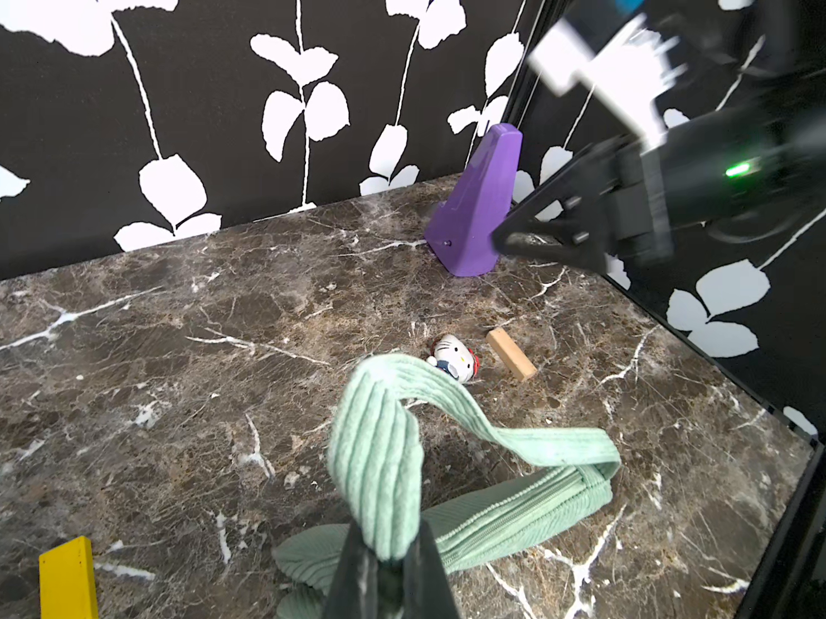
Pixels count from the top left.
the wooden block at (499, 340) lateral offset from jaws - right 5.8 in
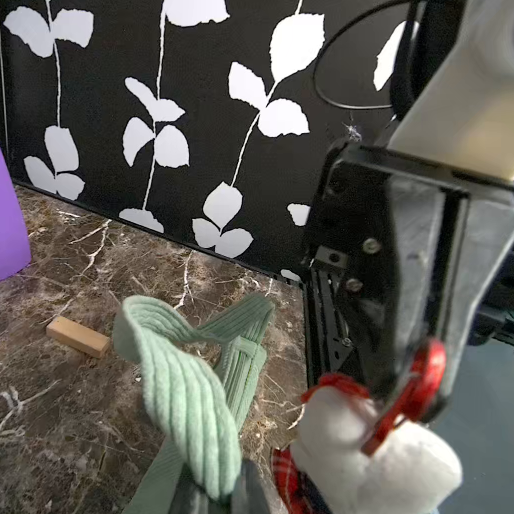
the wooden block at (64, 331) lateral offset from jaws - left 7.7 in
